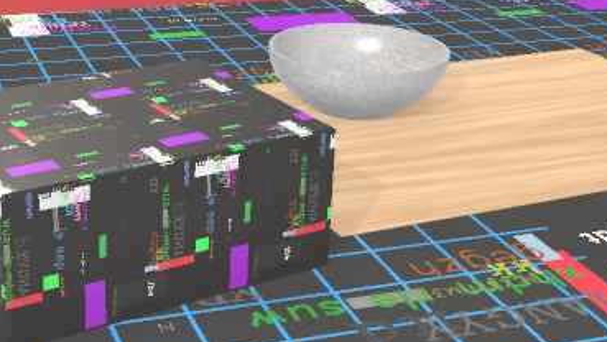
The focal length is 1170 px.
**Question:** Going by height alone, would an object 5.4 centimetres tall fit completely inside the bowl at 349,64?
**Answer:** Nope.

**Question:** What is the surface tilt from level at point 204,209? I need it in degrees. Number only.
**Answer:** 90

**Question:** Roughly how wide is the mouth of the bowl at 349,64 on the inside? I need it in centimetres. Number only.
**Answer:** 9.9

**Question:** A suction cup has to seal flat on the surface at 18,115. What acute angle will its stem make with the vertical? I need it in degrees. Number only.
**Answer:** 0

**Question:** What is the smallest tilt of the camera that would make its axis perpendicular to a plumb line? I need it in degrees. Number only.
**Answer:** 22

